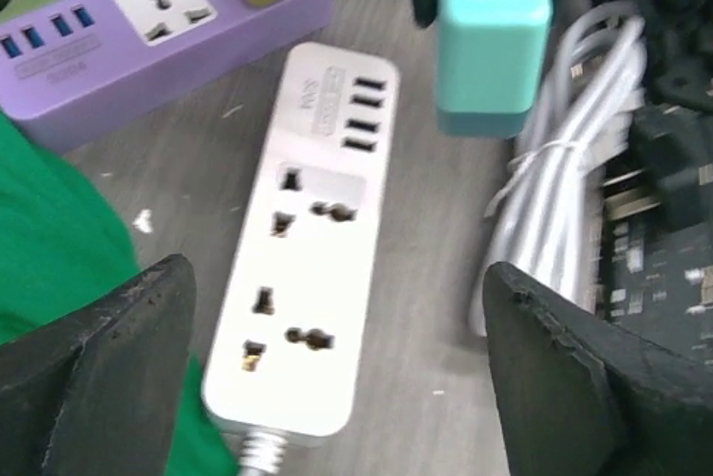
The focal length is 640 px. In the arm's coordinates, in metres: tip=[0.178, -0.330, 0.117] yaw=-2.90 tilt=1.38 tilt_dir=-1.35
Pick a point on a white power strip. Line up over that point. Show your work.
White power strip: at (285, 353)
Where the gripper would land: (315, 354)
Gap right in the picture ~ -0.009 m
Gap up in the picture ~ -0.001 m
Picture right, in the arm's axes = (cos(yaw), sin(yaw)) = (cos(-2.90), sin(-2.90)) = (-0.971, -0.239)
Picture up, in the arm's axes = (-sin(yaw), cos(yaw)) = (0.239, -0.971)
Move = gap right * picture right + gap up * picture up = -0.009 * (-0.971, -0.239) + (-0.001) * (0.239, -0.971) = (0.008, 0.003) m
New position = tip + move = (0.178, -0.330) + (0.008, 0.003) = (0.186, -0.327) m
Length of the move = sqrt(0.008**2 + 0.003**2) = 0.009 m
Lined up before moving (within 0.02 m)? 0.009 < 0.02, so yes
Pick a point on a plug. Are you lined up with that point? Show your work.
Plug: at (496, 6)
Where the gripper would land: (315, 354)
Gap right in the picture ~ 0.034 m
Gap up in the picture ~ 0.053 m
Picture right, in the arm's axes = (cos(yaw), sin(yaw)) = (cos(-2.90), sin(-2.90)) = (-0.971, -0.239)
Picture up, in the arm's axes = (-sin(yaw), cos(yaw)) = (0.239, -0.971)
Move = gap right * picture right + gap up * picture up = 0.034 * (-0.971, -0.239) + 0.053 * (0.239, -0.971) = (-0.020, -0.060) m
New position = tip + move = (0.178, -0.330) + (-0.020, -0.060) = (0.158, -0.390) m
Length of the move = sqrt((-0.020)**2 + (-0.060)**2) = 0.063 m
Lined up (within 0.02 m)? 0.063 >= 0.02, so no
